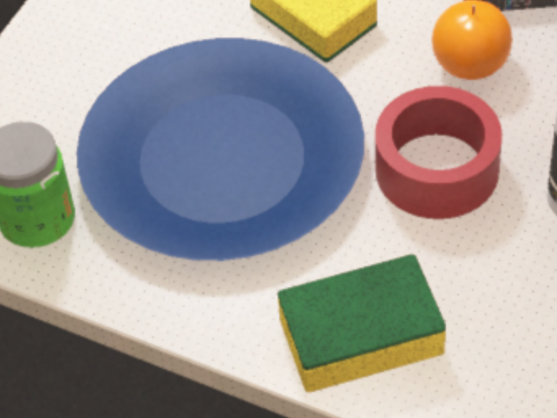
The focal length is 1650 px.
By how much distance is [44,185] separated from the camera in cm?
129.4

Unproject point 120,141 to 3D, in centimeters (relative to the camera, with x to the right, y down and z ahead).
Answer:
(-13.5, -5.8, 140.3)

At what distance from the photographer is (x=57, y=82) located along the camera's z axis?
4.795 feet

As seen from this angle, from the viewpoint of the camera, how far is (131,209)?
135.5cm

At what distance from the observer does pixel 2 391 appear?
2301mm

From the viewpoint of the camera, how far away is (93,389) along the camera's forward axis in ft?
7.528

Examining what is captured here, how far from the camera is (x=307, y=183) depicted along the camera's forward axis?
4.490ft

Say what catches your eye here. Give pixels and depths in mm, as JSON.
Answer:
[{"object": "sponge", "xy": [312, 4], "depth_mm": 1454}, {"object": "plate", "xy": [221, 149], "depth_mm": 1400}]

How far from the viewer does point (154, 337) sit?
129.4 centimetres

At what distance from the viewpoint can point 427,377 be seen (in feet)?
4.130
